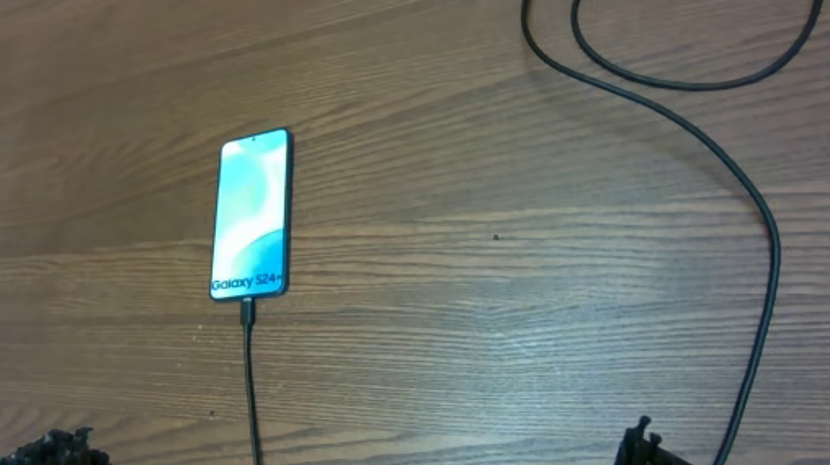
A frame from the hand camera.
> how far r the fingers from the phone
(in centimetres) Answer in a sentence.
The Euclidean distance from the gripper fingertips to the phone is 41.2 centimetres.
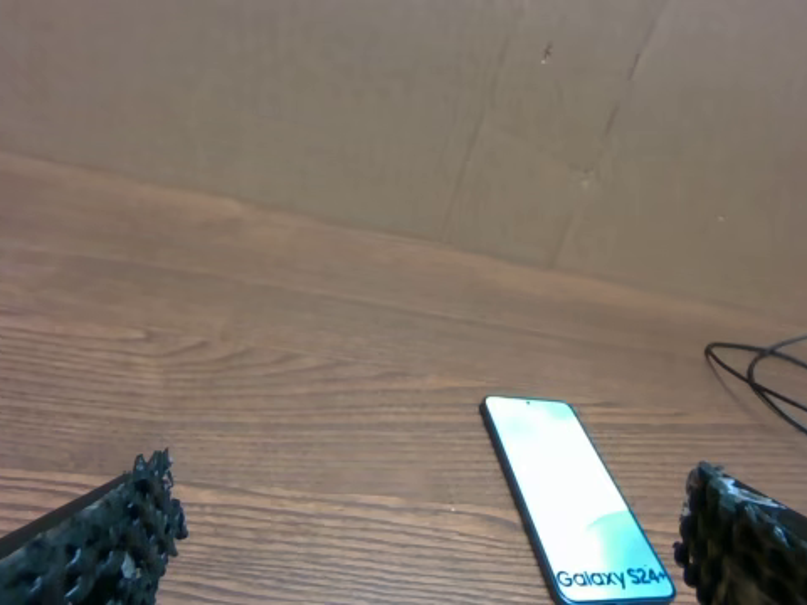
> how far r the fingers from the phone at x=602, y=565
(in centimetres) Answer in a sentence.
The Euclidean distance from the gripper fingertips to the phone is 25.2 centimetres.
